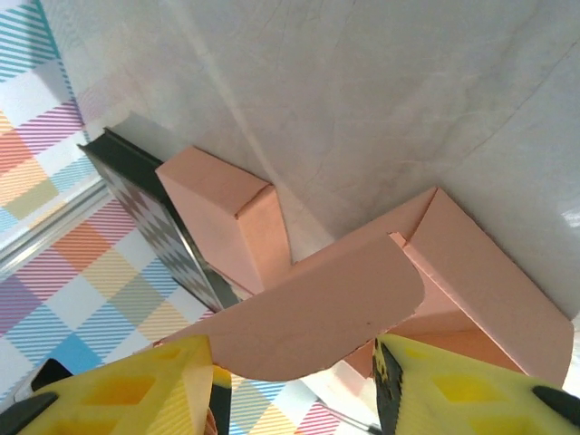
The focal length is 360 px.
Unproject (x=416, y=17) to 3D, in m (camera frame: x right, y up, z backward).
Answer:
(0.048, 0.074, -0.130)

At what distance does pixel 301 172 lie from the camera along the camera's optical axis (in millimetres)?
247

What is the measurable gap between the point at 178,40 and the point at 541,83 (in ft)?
0.691

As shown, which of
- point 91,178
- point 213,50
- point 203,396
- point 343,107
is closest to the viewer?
point 203,396

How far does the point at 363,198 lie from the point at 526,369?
118 mm

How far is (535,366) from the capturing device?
153 millimetres

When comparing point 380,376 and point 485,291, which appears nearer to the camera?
point 380,376

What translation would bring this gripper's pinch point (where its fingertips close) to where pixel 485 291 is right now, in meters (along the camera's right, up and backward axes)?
(0.087, 0.003, -0.065)

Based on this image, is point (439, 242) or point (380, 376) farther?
point (439, 242)

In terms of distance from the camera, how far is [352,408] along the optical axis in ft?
2.201

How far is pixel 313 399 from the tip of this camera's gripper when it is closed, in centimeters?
88.1

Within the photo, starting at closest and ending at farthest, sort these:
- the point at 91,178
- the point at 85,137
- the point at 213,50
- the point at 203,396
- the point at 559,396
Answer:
the point at 559,396 < the point at 203,396 < the point at 213,50 < the point at 85,137 < the point at 91,178

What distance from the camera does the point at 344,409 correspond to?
71.6 cm

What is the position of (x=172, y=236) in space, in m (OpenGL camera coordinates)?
(-0.146, -0.022, -0.459)

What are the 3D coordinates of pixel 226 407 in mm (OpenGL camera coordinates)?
(-38, -120, -225)

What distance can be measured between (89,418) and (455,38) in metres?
0.151

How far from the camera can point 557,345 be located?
6.45 inches

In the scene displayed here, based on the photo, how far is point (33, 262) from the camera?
2.497 feet

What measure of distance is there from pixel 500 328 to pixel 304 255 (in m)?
0.197

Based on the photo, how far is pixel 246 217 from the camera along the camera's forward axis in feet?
0.905

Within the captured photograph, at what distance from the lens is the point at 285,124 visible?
0.730 feet

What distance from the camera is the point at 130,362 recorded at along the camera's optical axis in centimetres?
7.4

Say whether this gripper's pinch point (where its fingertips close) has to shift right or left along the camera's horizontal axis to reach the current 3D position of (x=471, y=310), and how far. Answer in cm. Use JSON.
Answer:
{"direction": "right", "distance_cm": 7.8}

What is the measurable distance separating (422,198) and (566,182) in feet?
0.182

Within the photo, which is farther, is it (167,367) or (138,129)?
(138,129)

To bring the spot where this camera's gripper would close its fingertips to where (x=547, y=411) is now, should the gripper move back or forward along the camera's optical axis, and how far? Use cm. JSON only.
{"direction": "back", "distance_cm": 3.7}

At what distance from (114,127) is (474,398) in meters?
0.484
